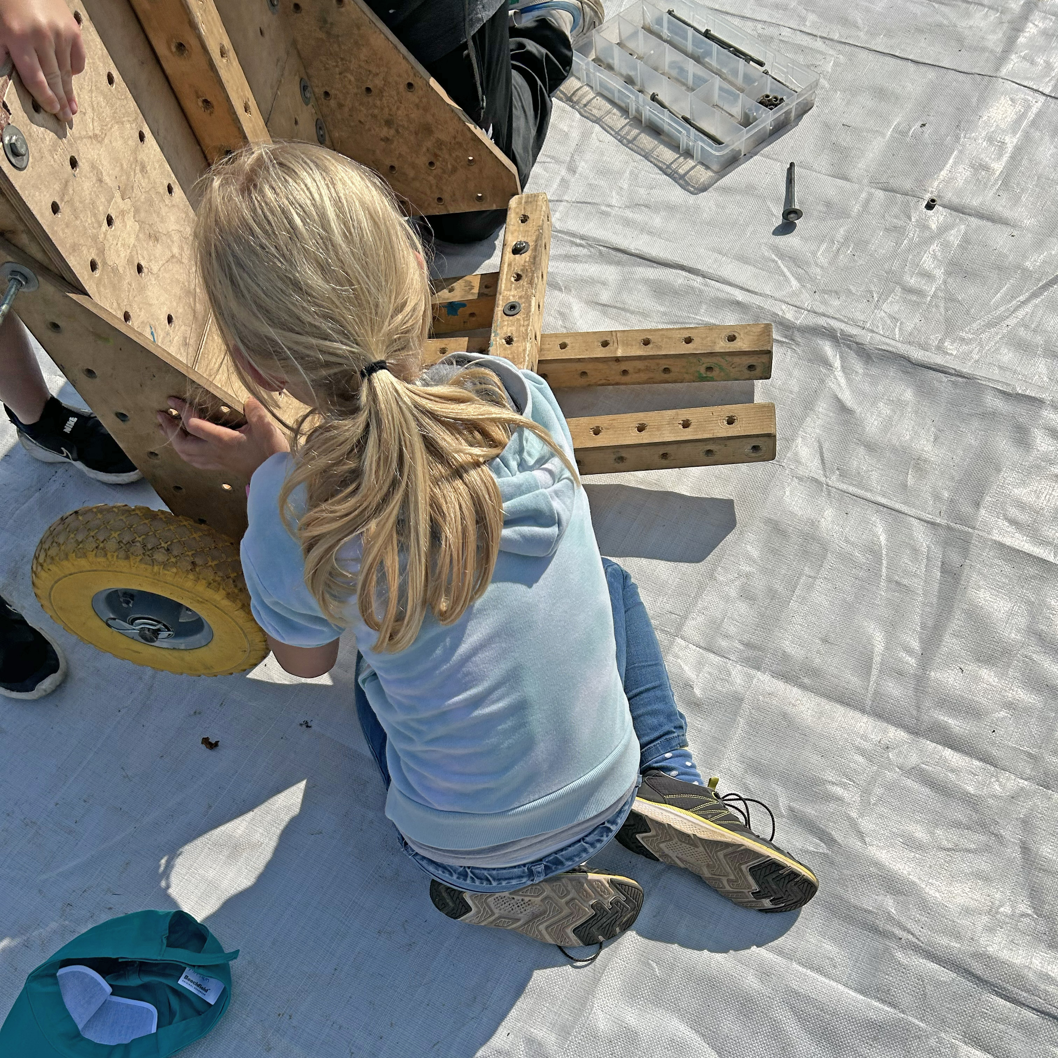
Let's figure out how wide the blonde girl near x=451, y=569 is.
About 27.3 centimeters
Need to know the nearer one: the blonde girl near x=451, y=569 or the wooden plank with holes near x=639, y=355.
The blonde girl
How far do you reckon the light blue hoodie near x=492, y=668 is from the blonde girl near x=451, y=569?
About 10.0 centimeters
